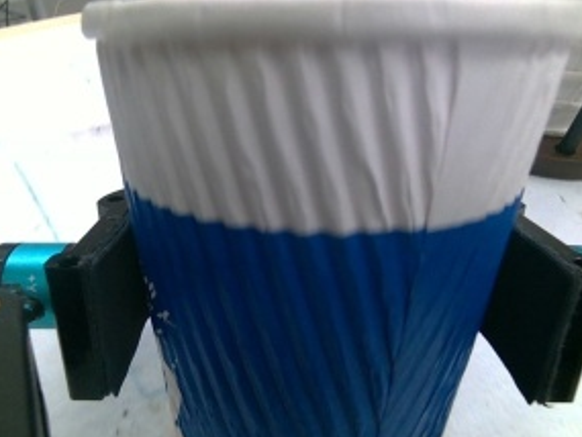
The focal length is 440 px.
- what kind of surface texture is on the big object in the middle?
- diagonal ridges
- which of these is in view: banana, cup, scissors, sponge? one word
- cup
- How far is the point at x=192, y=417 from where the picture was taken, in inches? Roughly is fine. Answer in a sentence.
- Its depth is about 3 inches.
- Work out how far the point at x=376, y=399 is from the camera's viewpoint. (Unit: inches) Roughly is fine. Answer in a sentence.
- I'd say 3 inches.
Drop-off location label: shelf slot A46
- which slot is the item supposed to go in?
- shelf slot A46
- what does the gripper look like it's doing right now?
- It seems to be grasping a cup between its two black jaws.
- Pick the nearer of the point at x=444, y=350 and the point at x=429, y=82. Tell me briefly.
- The point at x=429, y=82.
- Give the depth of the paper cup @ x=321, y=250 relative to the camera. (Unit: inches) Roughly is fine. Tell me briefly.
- Close to 2 inches.
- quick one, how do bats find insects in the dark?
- Many bats use echolocation, making calls and listening for the echoes.
